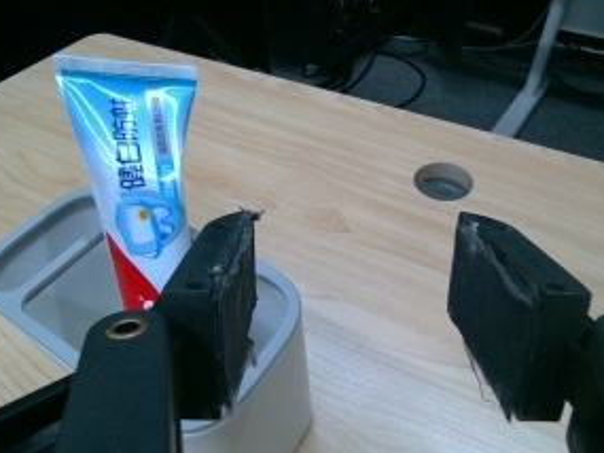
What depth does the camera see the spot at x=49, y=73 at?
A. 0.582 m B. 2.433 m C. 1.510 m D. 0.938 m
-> A
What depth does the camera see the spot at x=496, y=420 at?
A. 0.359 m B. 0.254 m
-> B
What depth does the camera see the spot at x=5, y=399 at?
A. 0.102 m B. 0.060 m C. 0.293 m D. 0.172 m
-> C
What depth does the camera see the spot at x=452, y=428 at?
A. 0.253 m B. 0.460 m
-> A
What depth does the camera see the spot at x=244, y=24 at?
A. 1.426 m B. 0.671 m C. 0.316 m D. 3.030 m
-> A
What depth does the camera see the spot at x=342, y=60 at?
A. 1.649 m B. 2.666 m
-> A
